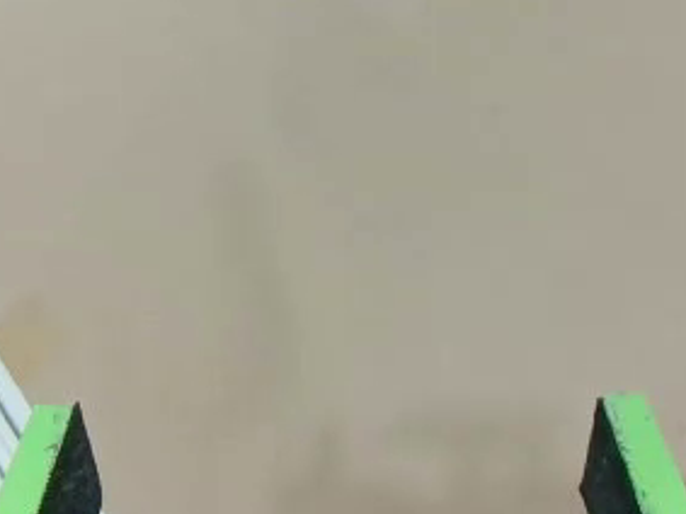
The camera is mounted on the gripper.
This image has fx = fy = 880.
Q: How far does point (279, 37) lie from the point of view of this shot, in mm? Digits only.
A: 526
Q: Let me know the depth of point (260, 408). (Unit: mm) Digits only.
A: 480
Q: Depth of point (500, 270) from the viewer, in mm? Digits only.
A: 480
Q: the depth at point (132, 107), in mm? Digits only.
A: 527
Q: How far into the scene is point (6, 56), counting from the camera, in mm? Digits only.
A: 547
